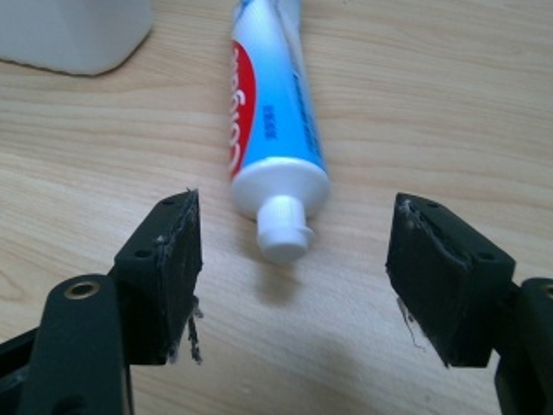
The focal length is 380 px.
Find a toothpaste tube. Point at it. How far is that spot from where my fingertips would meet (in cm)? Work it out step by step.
Where the fingertips would meet: at (295, 229), depth ≈ 11.2 cm
Toothpaste tube: at (280, 180), depth ≈ 13.0 cm
Forward = object depth - fingertip depth = 13.0 - 11.2 = 1.8 cm
Right of the fingertips ≈ -0.4 cm
Down from the fingertips ≈ -1.6 cm
Total distance = √(forward² + right² + down²) = √(1.8² + (-0.4)² + (-1.6)²) = 2.4 cm
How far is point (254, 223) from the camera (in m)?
0.158
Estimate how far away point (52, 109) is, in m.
0.195
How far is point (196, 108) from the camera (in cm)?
19.8
